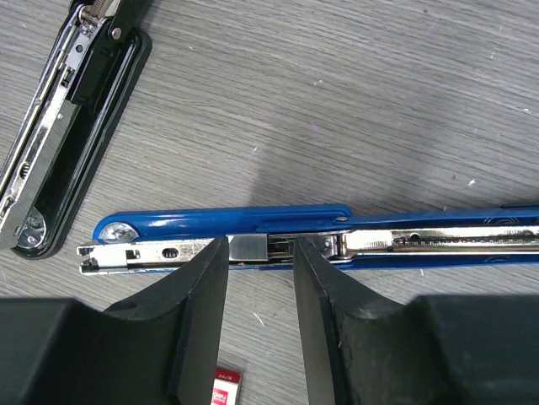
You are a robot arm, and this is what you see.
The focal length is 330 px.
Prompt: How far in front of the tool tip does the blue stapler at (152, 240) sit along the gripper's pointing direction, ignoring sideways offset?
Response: Roughly 0.017 meters.

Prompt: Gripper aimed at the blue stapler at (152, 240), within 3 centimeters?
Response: No.

